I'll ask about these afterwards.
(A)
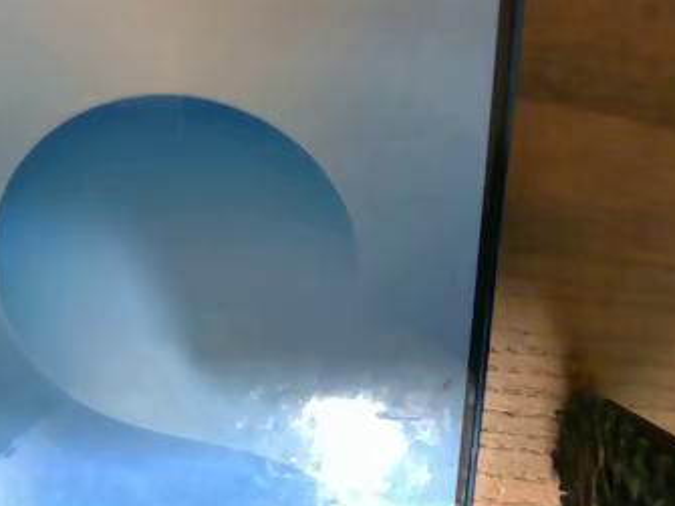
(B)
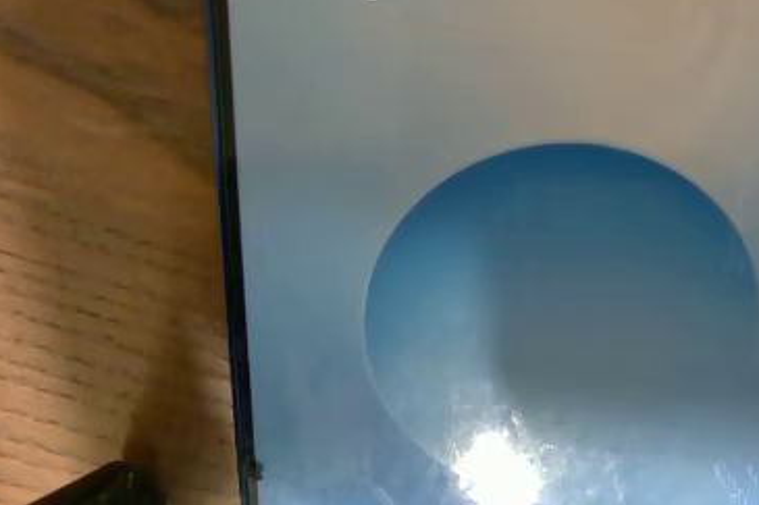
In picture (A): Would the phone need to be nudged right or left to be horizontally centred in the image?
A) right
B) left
A)

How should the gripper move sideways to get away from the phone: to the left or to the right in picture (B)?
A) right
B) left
B)

